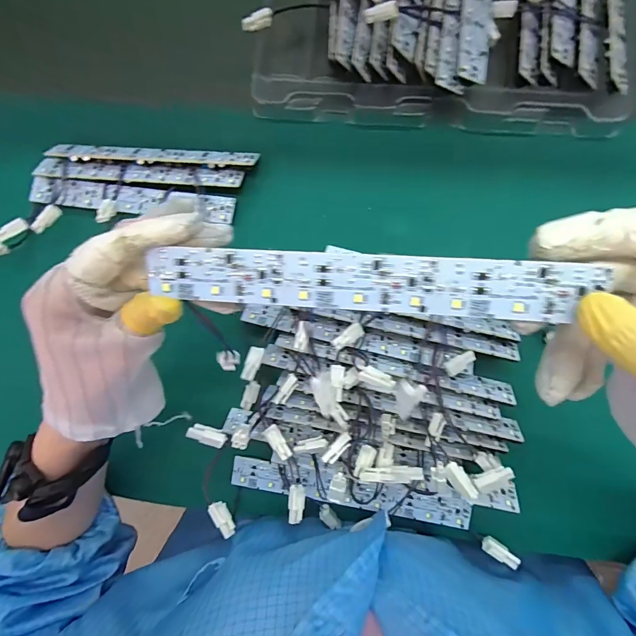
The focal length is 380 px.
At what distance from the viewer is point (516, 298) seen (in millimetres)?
152

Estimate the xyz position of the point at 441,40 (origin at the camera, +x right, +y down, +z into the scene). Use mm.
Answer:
(101, -228, 311)

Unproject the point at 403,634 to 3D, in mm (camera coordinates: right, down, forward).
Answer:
(43, 158, 189)

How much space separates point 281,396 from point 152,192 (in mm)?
226

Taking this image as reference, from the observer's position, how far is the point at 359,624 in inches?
7.59

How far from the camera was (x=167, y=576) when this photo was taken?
11.41 inches

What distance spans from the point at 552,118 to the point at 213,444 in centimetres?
37.5

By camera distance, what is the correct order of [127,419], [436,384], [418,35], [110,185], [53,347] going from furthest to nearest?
[110,185] > [418,35] > [436,384] > [127,419] > [53,347]

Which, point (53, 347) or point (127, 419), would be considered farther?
point (127, 419)

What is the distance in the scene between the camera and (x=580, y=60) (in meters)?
0.308

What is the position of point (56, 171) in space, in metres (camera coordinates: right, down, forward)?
(-0.247, -0.138, 0.357)

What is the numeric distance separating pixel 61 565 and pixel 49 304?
0.694ft

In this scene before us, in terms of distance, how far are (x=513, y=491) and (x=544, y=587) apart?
2.97 inches

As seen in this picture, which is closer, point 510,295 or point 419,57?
point 510,295

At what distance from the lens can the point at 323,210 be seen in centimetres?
34.7

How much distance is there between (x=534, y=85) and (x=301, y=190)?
21.7 centimetres

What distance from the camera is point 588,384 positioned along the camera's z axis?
16.5cm

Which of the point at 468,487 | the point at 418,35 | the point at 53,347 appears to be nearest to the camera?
the point at 53,347

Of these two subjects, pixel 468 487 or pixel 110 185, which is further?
pixel 110 185

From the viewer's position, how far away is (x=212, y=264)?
169mm

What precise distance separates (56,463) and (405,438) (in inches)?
9.60

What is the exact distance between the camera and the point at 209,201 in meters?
0.345

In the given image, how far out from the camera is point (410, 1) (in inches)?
12.48
